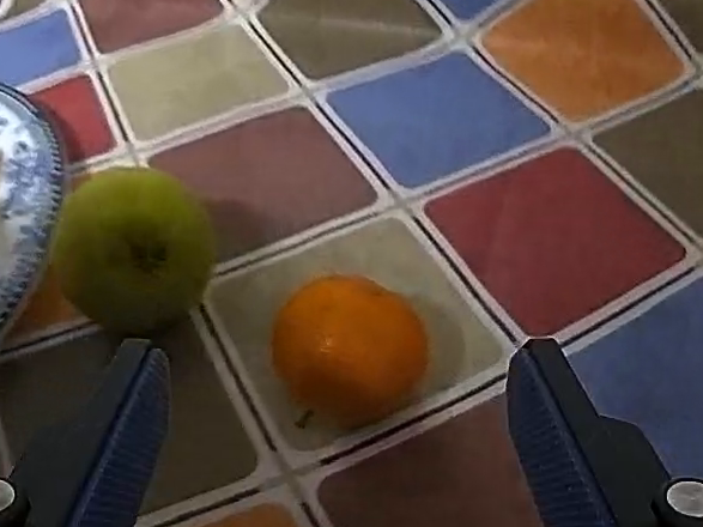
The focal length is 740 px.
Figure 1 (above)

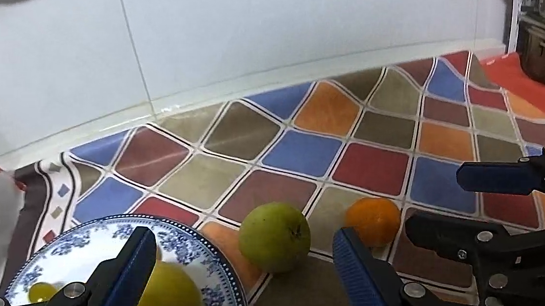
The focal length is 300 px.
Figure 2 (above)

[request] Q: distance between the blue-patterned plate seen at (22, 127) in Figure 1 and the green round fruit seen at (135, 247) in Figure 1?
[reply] approximately 123mm
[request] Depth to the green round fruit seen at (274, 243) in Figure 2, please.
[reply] approximately 181mm
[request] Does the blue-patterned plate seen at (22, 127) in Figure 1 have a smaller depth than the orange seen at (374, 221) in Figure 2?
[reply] no
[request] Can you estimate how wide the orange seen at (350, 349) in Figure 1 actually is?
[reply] approximately 42mm
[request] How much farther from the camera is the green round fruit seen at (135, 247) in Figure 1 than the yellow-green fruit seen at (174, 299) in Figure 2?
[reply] 45mm
